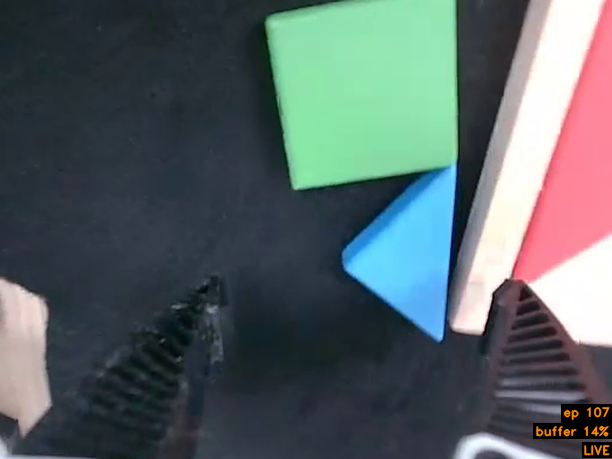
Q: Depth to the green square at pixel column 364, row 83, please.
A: 10.7cm
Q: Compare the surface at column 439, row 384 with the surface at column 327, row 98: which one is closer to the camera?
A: the surface at column 327, row 98
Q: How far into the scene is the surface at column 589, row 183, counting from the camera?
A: 12.4cm
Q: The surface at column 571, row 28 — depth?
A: 10.8cm
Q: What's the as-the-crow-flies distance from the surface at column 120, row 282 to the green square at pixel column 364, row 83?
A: 8.1cm
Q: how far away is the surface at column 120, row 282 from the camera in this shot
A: 13.9cm
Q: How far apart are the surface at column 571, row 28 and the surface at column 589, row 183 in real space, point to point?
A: 3.5cm
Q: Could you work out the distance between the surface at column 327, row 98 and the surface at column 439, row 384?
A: 9.6cm
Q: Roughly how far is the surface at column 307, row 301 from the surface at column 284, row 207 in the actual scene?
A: 2.9cm
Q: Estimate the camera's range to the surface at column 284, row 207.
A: 13.0cm
